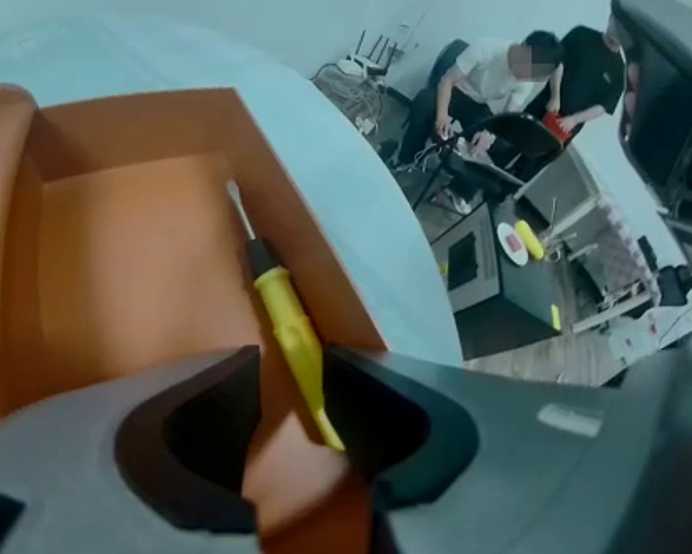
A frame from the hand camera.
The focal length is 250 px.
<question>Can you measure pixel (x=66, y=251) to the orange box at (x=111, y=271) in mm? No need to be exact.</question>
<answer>Around 32 mm.</answer>
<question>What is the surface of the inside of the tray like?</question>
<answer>Smooth and plain</answer>
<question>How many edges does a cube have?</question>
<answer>Twelve edges</answer>
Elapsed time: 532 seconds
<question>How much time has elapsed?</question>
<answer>532 seconds have elapsed.</answer>
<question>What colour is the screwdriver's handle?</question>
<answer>Yellow</answer>
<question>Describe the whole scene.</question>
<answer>A gripper is positioned around a screwdriver in an open container on a pale, rounded table. In the background, two people are near a dark chair, with cables, a router with antennas and assorted items around the room.</answer>
